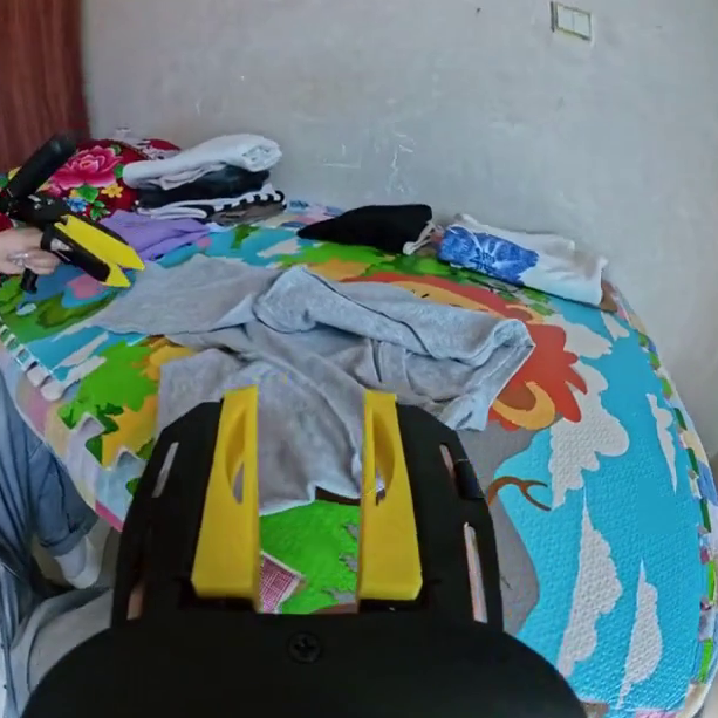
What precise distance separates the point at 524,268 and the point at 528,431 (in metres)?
0.460

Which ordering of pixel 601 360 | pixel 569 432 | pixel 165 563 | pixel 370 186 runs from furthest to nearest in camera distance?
pixel 370 186
pixel 601 360
pixel 569 432
pixel 165 563

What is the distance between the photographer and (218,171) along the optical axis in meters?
0.767

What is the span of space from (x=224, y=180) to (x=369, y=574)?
0.974 m

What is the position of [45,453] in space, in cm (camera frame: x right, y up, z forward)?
(-67.4, -19.2, 48.5)

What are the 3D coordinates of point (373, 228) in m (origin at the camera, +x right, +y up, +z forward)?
(0.038, 0.305, 0.755)

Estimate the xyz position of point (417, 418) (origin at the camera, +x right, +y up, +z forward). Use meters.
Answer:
(0.019, -0.018, 0.102)

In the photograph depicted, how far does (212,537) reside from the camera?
60 millimetres

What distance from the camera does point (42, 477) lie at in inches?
18.53

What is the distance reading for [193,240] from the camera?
76.3cm

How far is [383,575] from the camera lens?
5.8 cm

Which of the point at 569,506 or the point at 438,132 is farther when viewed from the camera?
the point at 438,132

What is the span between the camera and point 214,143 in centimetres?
81.6

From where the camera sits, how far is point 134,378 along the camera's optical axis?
12.75 inches

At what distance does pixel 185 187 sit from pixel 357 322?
74.4cm

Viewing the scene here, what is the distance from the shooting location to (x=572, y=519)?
233 millimetres

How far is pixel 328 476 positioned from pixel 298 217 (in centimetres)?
93.5

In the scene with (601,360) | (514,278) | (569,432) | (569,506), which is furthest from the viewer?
(514,278)

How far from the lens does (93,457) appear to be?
239 mm

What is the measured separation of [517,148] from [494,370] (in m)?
0.791

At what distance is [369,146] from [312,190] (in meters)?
0.254

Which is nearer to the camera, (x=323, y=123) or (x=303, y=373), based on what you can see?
(x=303, y=373)

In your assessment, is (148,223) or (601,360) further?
(148,223)
